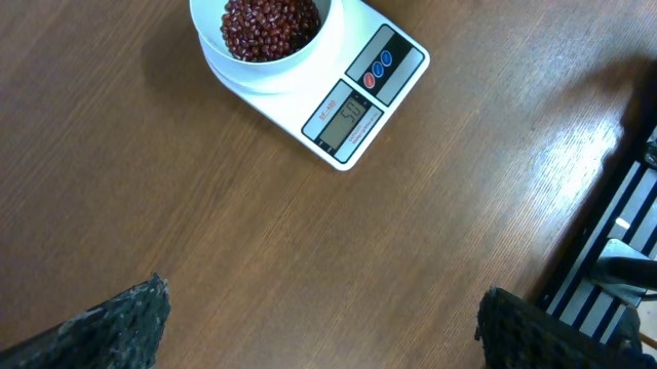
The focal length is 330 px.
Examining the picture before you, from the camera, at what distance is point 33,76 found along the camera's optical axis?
0.36 metres

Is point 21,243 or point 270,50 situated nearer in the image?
point 270,50

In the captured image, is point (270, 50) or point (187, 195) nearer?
point (270, 50)

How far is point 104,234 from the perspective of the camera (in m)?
0.34

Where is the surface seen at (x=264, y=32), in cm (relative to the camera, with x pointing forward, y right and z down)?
(30.7, -6.0, -14.2)

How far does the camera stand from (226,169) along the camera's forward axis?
1.140 ft

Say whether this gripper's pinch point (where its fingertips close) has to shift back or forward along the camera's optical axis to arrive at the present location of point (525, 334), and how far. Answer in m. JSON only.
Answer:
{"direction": "back", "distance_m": 0.018}

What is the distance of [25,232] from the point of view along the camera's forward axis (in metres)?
0.35

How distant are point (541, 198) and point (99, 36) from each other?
507 millimetres

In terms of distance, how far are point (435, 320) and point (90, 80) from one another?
0.44 metres

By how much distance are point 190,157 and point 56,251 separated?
0.17m

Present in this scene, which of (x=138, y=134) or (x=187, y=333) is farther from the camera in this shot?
(x=138, y=134)

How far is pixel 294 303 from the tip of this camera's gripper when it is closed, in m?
0.25

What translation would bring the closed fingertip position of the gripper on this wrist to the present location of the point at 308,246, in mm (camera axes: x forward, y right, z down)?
(243, -20, 28)

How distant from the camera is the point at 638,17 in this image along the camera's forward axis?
0.36 meters

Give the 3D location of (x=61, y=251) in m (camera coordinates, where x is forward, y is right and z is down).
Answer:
(0.342, -0.278, 0.069)

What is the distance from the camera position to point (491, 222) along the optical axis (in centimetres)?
33.7

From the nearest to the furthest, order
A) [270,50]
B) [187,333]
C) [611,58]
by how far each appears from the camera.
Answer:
[270,50] → [187,333] → [611,58]

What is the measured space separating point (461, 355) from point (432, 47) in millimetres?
318

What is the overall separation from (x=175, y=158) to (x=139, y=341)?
0.30 m

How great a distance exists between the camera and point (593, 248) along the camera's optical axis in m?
0.32

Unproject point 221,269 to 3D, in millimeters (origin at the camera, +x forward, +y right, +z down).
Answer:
(337, -109, 85)

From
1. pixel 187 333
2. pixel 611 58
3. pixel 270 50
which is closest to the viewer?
pixel 270 50

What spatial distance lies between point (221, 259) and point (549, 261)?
0.33 metres

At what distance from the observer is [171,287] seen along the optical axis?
13.23 inches

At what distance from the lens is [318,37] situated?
277mm

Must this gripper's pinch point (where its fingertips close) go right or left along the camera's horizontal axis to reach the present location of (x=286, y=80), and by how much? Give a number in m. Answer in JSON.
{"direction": "left", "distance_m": 0.039}
